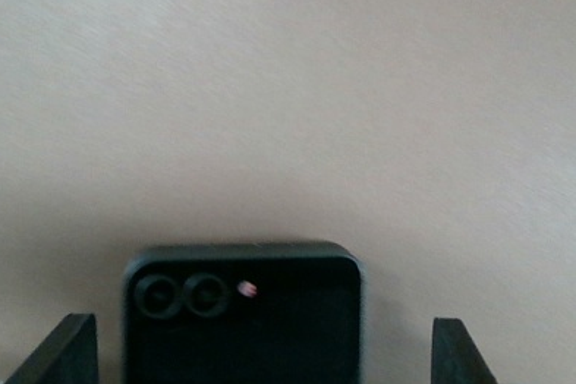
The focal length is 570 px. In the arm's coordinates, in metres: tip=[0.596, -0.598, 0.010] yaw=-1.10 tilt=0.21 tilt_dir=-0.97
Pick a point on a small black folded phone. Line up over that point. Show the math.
Small black folded phone: at (245, 359)
Where the gripper would land: (266, 329)
Error right in the image ≈ -0.006 m
Error up in the image ≈ -0.006 m
Image right, in the arm's axes = (cos(yaw), sin(yaw)) = (cos(-1.10), sin(-1.10)) = (0.454, -0.891)
Image up, in the arm's axes = (-sin(yaw), cos(yaw)) = (0.891, 0.454)
Move = error right · image right + error up · image up = -0.006 · (0.454, -0.891) + (-0.006) · (0.891, 0.454) = (-0.008, 0.003) m
Goal = tip + move = (0.596, -0.598) + (-0.008, 0.003) = (0.588, -0.595) m
Length of the move = √((-0.008)² + 0.003²) = 0.009 m
Already lined up (within 0.02 m)? 0.009 < 0.02, so yes
